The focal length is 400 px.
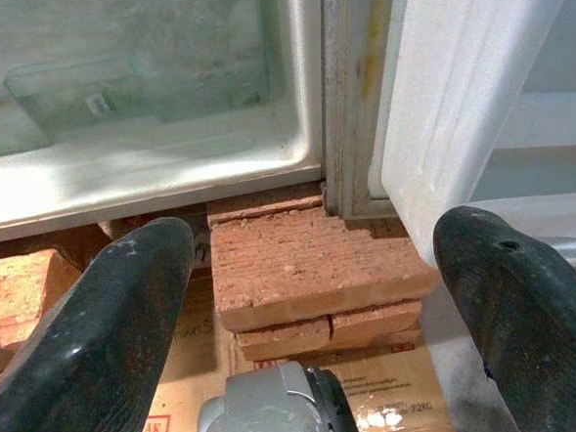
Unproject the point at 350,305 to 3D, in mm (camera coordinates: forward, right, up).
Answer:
(349, 54, -78)

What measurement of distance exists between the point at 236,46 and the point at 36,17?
0.151m

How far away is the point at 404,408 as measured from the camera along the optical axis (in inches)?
17.33

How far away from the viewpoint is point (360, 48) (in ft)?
0.677

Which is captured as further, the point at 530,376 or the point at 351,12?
the point at 351,12

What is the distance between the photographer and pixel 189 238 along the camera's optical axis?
0.097 meters

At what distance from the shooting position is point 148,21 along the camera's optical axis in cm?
31.5

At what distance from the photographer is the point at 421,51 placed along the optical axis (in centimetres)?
17.7

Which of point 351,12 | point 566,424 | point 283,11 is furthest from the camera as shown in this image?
point 283,11

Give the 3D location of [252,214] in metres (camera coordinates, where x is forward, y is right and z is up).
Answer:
(0.367, -0.032, 0.001)

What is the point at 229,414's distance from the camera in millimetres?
177

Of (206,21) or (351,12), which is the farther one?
(206,21)

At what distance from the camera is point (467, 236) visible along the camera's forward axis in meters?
0.085

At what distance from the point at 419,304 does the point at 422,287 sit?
4.1cm

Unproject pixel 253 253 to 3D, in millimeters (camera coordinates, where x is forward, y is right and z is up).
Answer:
(344, -30, -32)

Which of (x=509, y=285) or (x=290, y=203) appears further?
(x=290, y=203)

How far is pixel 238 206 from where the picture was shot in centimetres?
37.1

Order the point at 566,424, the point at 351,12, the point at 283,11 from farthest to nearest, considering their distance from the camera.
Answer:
the point at 283,11
the point at 351,12
the point at 566,424

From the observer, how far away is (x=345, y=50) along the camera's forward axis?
0.211 meters

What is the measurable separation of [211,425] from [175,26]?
293 mm

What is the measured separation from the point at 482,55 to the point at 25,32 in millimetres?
326

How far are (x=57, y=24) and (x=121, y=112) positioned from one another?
0.095m

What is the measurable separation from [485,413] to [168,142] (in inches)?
17.40
